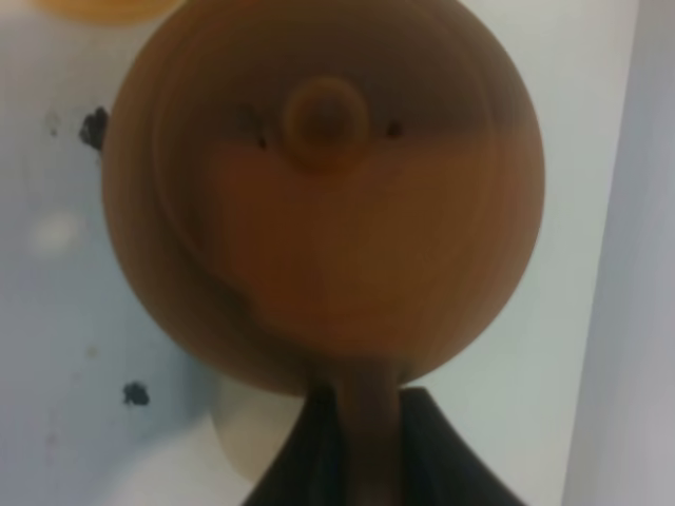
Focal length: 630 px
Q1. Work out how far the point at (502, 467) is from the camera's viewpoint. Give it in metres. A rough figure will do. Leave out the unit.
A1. 0.41

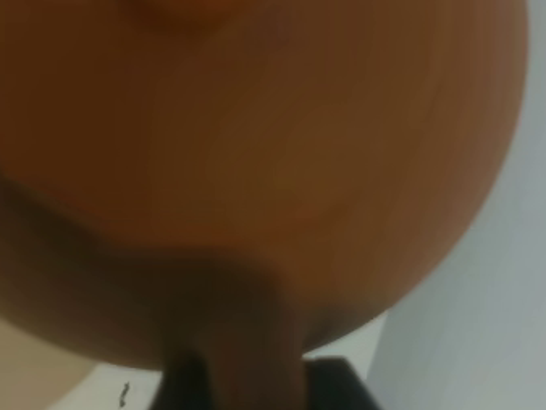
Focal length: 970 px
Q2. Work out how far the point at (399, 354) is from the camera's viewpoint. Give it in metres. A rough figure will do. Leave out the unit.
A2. 0.53

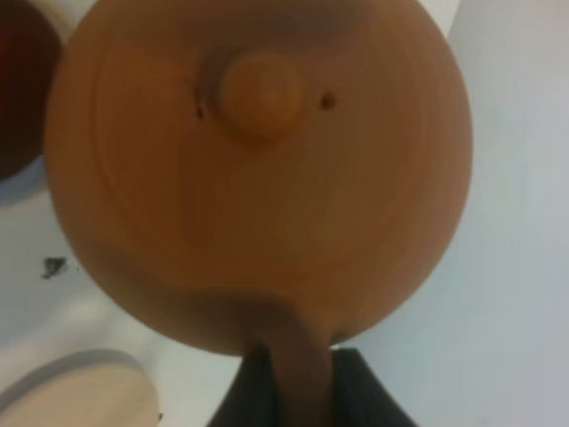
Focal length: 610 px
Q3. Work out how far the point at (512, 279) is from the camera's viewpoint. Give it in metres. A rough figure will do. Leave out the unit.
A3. 0.47

